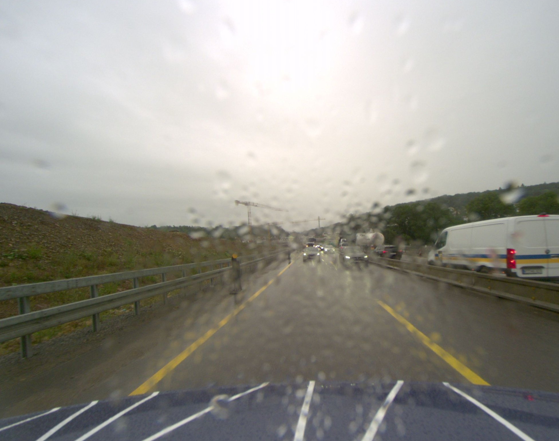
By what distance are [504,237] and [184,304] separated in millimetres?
10170

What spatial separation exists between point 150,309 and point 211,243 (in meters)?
26.8

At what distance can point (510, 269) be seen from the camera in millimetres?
6449

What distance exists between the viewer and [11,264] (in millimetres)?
10792

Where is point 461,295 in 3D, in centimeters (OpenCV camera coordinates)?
(621, 250, 788)

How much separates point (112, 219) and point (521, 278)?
24346mm

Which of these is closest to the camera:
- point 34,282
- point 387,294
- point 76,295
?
point 76,295

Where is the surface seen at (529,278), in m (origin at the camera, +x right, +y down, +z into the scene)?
(6.45, 1.46, 5.78)

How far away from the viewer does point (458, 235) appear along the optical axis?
358 inches

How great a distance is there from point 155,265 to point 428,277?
52.3 ft

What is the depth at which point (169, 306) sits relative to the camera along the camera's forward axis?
8.84 m

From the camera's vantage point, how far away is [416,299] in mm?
7243

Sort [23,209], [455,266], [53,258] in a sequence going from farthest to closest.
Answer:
[23,209] → [53,258] → [455,266]

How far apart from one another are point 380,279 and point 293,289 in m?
4.35

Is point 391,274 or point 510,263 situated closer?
point 510,263

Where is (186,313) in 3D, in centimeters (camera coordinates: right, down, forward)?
(-252, 260, 741)

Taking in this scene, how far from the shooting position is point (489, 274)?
24.0 ft

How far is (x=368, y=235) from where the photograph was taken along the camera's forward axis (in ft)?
138

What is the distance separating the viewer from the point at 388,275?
13.3 m

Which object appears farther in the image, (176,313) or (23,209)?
(23,209)

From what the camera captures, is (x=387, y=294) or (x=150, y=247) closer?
(x=387, y=294)

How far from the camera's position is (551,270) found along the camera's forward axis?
18.3ft

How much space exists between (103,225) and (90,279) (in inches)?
363
